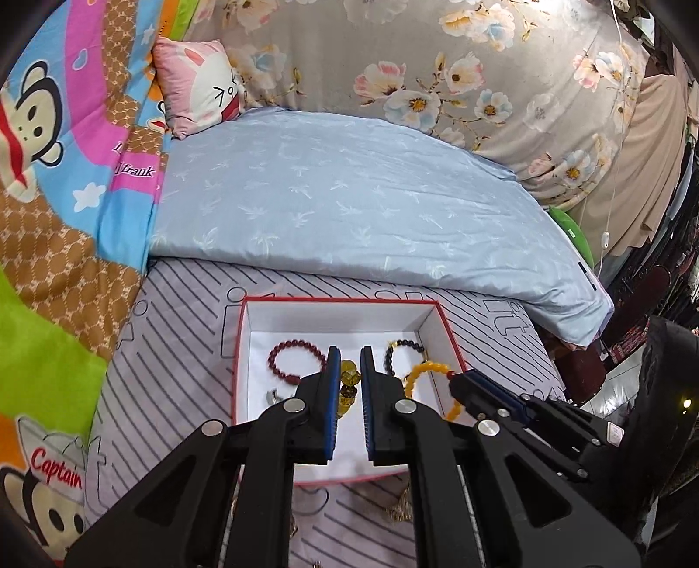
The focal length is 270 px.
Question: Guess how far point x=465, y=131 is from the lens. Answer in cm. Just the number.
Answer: 93.3

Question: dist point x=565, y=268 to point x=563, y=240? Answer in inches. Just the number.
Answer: 10.5

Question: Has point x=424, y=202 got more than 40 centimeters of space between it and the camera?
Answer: yes

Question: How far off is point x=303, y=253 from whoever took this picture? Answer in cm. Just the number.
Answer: 37.0

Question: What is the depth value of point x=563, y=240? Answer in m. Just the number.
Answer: 0.775

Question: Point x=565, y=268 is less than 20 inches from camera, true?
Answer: no

